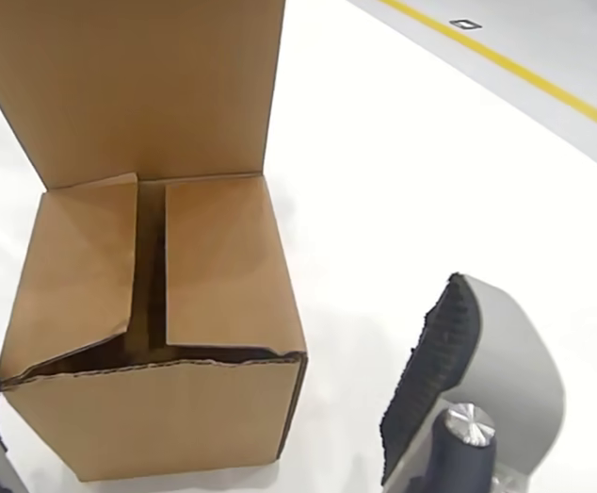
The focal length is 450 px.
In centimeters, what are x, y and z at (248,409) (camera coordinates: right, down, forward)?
(-1.6, 5.0, 13.4)

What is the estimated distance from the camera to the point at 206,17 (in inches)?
4.86

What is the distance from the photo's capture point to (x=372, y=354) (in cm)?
21.4

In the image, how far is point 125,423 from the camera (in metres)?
0.128

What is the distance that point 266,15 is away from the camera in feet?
0.418

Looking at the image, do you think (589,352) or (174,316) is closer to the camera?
(174,316)

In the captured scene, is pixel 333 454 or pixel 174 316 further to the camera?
pixel 333 454

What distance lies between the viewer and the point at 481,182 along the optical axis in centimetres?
31.7

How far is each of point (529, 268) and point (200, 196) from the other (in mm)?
198

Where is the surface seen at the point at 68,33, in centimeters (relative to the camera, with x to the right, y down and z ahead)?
(-6.2, -5.8, 11.7)

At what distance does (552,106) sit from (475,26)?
867mm

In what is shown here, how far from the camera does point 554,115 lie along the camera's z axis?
80.74 inches

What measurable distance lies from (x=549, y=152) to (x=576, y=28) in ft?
10.275

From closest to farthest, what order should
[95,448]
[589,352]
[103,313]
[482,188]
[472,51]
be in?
[103,313] → [95,448] → [589,352] → [482,188] → [472,51]

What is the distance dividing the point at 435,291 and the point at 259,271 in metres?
0.144

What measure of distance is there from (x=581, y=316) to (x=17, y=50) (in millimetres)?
270

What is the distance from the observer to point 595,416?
20.4 cm

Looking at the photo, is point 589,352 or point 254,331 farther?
point 589,352

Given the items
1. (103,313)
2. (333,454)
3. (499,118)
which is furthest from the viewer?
(499,118)

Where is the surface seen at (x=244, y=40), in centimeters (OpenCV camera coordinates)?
(-1.6, -5.9, 13.1)

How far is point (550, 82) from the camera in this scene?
7.486ft

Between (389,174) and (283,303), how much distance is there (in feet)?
0.687

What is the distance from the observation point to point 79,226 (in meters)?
0.135
